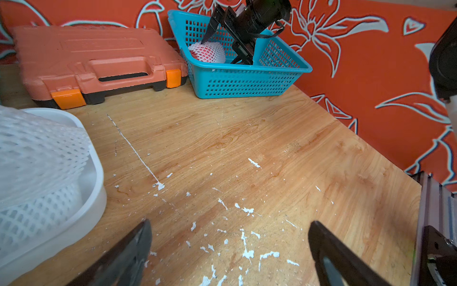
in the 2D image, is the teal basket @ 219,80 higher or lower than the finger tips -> Higher.
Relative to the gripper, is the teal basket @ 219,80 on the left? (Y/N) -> Y.
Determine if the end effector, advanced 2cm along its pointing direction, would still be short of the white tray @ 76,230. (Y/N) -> Y.
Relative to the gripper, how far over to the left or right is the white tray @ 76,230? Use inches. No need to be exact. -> 6in to the left.
